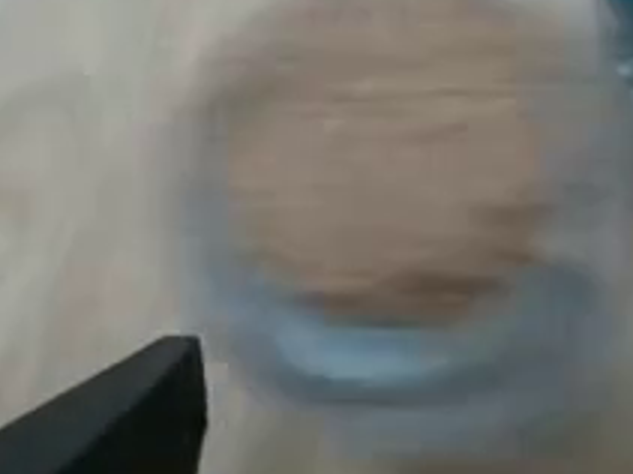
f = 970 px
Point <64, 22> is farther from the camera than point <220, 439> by 27mm.
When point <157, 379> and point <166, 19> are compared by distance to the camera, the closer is point <157, 379>.
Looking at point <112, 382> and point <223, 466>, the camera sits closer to point <112, 382>.
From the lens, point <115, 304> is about 136mm away.
